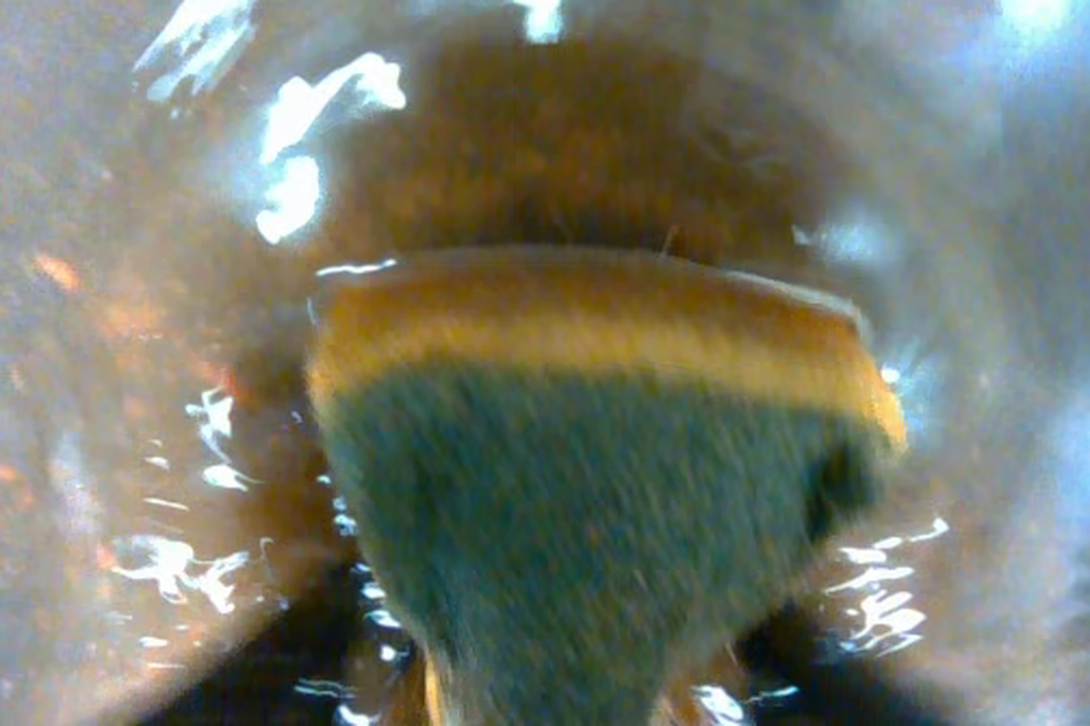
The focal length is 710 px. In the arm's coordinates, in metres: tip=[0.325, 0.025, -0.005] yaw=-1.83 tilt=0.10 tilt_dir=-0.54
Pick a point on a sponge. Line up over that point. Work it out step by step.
Sponge: at (614, 423)
Going straight down, the gripper lands at: (540, 590)
Error right in the picture ≈ 0.006 m
Error up in the picture ≈ 0.037 m
Picture right, in the arm's axes = (cos(yaw), sin(yaw)) = (cos(-1.83), sin(-1.83)) = (-0.256, -0.967)
Picture up, in the arm's axes = (-sin(yaw), cos(yaw)) = (0.967, -0.256)
Move = error right * picture right + error up * picture up = 0.006 * (-0.256, -0.967) + 0.037 * (0.967, -0.256) = (0.034, -0.015) m
New position = tip + move = (0.325, 0.025) + (0.034, -0.015) = (0.359, 0.010) m
Distance to move = sqrt(0.034^2 + (-0.015)^2) = 0.037 m
Already lined up (within 0.02 m)? 0.037 >= 0.02, so no
